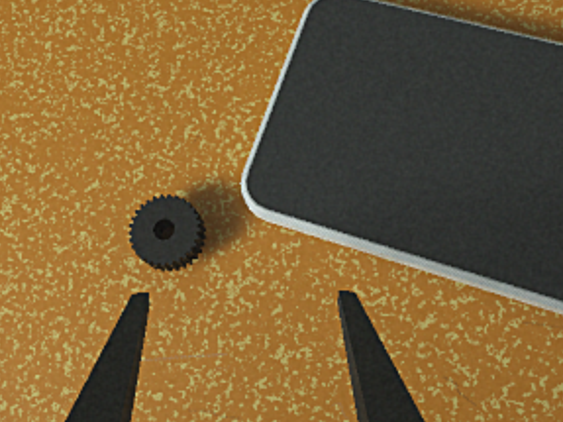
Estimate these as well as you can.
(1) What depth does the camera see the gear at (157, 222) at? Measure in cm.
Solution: Approx. 22 centimetres
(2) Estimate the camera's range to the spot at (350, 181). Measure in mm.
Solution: Approx. 218 millimetres
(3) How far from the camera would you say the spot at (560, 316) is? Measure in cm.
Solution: Approx. 21 centimetres
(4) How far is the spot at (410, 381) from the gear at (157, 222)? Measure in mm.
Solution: Approx. 84 millimetres
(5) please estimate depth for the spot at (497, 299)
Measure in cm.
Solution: Approx. 21 centimetres
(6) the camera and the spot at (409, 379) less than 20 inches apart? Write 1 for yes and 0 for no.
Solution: 1
